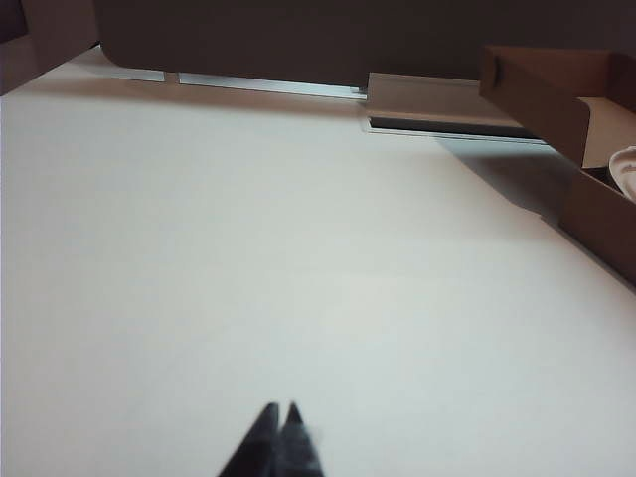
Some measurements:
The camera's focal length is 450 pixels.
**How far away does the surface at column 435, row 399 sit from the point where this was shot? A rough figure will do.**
27 cm.

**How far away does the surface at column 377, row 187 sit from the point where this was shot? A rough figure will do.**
50 cm.

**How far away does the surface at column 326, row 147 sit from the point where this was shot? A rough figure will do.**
58 cm.

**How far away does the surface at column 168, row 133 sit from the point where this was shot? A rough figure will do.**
57 cm.

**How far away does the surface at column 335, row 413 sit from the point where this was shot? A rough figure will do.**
25 cm.

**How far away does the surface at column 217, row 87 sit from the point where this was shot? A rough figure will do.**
75 cm.

